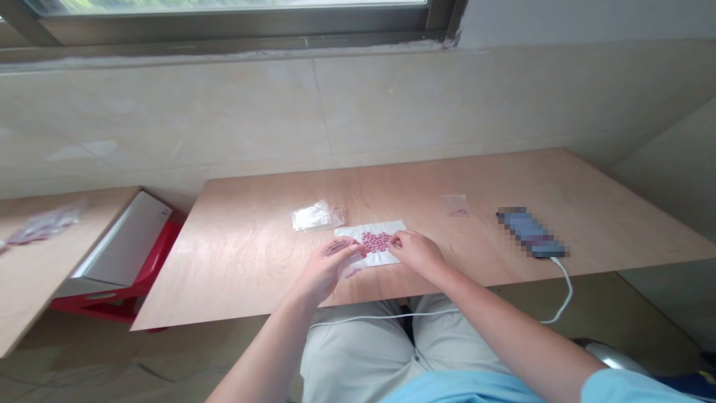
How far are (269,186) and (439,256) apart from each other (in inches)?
21.27

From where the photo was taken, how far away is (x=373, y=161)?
70.6cm

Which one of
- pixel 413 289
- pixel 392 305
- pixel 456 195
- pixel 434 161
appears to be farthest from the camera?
pixel 434 161

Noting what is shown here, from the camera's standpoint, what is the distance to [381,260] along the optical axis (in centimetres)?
47.5

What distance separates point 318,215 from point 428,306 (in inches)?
14.39

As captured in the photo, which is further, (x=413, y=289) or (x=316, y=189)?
(x=316, y=189)

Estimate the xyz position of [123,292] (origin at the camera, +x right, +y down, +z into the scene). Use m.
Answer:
(-0.883, 0.455, 0.847)

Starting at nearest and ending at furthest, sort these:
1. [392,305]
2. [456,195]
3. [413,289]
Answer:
[413,289] < [392,305] < [456,195]

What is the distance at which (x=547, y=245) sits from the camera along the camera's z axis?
44.4 cm

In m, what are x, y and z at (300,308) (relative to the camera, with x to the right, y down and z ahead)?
(-0.082, 0.202, 0.312)

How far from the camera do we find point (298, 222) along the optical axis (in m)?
0.561

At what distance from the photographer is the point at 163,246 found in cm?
70.8

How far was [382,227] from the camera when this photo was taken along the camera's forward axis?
54.2cm

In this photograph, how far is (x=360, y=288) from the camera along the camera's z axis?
43.0 centimetres

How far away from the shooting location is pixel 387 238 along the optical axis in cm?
51.6

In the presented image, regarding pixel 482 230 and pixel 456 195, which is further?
pixel 456 195

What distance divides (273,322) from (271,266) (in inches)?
7.86

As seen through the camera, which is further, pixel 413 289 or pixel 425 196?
pixel 425 196

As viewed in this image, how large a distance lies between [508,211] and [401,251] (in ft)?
1.050

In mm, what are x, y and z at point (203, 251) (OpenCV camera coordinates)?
(-356, 152, 520)

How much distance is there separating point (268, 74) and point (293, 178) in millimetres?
338

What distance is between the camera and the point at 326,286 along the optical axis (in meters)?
0.344

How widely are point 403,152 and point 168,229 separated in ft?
2.749
